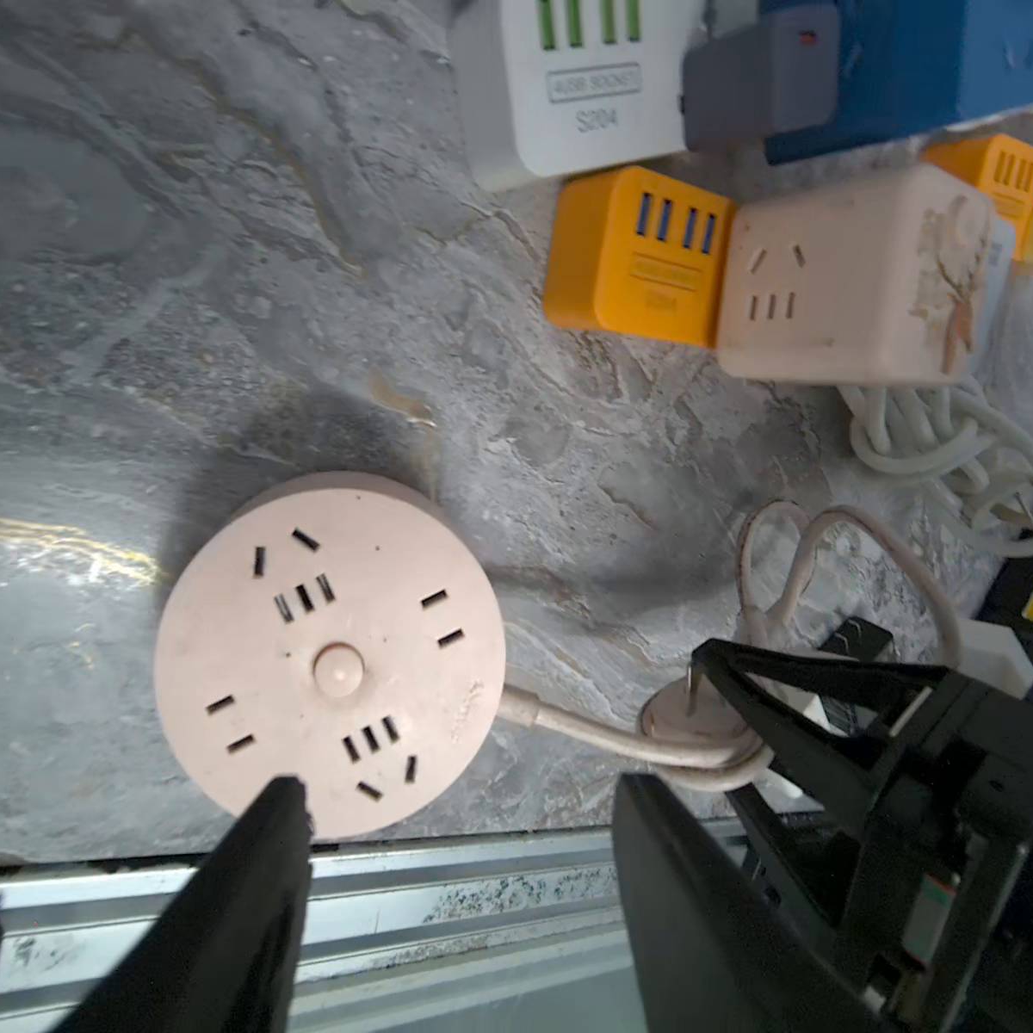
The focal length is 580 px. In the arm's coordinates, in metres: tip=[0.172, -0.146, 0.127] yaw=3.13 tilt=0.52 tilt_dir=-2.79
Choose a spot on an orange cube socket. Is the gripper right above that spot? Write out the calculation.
Orange cube socket: at (636, 249)
Going straight down, the gripper lands at: (334, 605)
Offset right in the image ≈ 0.110 m
Offset up in the image ≈ 0.092 m
Image right, in the arm's axes = (cos(yaw), sin(yaw)) = (cos(3.13), sin(3.13)) = (-1.000, 0.012)
Image up, in the arm's axes = (-sin(yaw), cos(yaw)) = (-0.012, -1.000)
Move = offset right × image right + offset up × image up = 0.110 × (-1.000, 0.012) + 0.092 × (-0.012, -1.000) = (-0.111, -0.091) m
Goal = tip + move = (0.172, -0.146) + (-0.111, -0.091) = (0.061, -0.237) m
Length of the move = √((-0.111)² + (-0.091)²) = 0.144 m
Lined up (within 0.02 m)? 0.144 ≥ 0.02, so no
